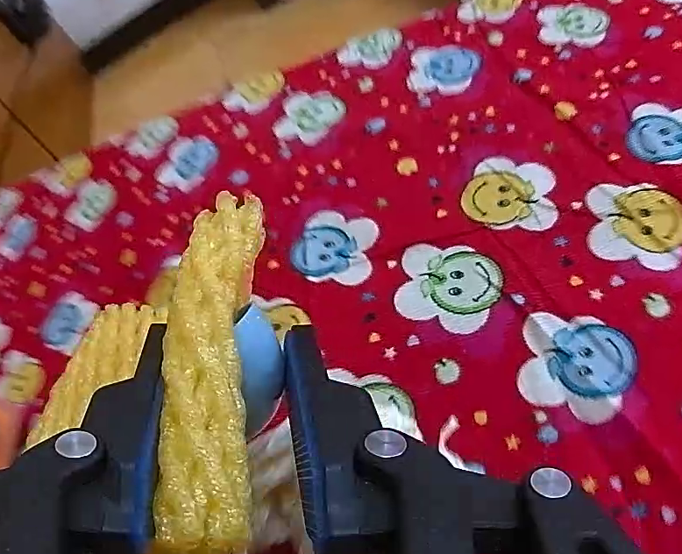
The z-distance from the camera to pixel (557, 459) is 5.7 inches.
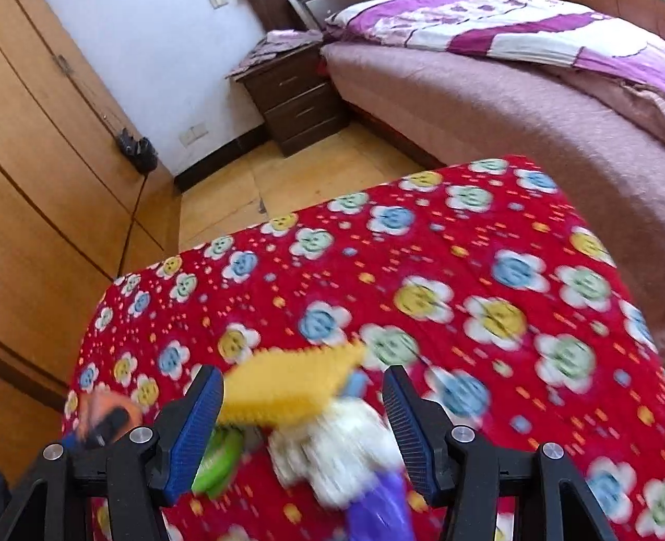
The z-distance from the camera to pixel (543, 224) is 8.4 inches.
